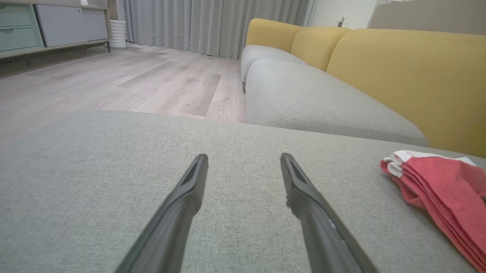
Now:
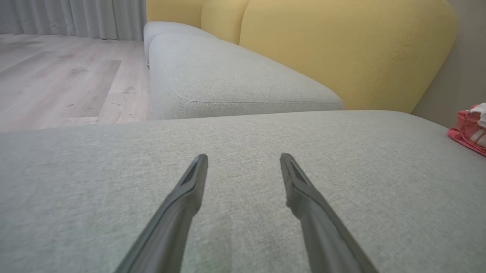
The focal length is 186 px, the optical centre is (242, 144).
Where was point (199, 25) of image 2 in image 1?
[290, 50]
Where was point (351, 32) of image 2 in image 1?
[447, 75]
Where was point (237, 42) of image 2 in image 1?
[325, 69]
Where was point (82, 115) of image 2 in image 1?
[194, 113]
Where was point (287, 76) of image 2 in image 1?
[372, 108]
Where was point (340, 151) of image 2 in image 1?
hidden
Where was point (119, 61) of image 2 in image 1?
[220, 75]
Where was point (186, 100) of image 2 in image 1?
[287, 116]
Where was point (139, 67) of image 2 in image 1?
[234, 82]
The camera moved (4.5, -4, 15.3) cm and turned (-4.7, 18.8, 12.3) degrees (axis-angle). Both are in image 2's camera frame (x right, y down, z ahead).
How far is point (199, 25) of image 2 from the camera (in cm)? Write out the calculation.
In image 1: (290, 50)
Lens distortion: small
Without the rotation = (290, 50) rotated by (4.7, -18.8, -12.3) degrees = (206, 29)
Shift in x = 206 - 199 = 7 px, too small to triangulate
Estimated depth ≈ 223.6 cm
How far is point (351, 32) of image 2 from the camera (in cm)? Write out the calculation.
In image 1: (447, 75)
Lens distortion: too large to triangulate
Estimated depth ≈ 61.2 cm
